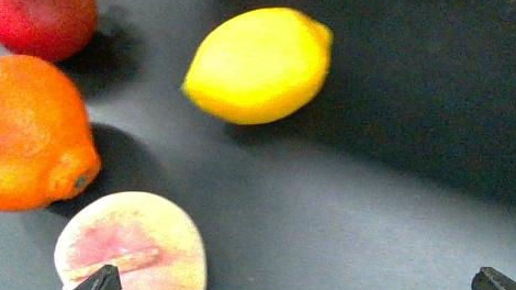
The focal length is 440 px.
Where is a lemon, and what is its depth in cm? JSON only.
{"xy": [259, 66], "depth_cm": 23.2}
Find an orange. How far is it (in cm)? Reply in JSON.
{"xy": [6, 134], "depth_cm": 22.6}
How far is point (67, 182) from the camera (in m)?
0.24
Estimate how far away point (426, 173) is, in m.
0.25
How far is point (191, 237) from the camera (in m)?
0.23
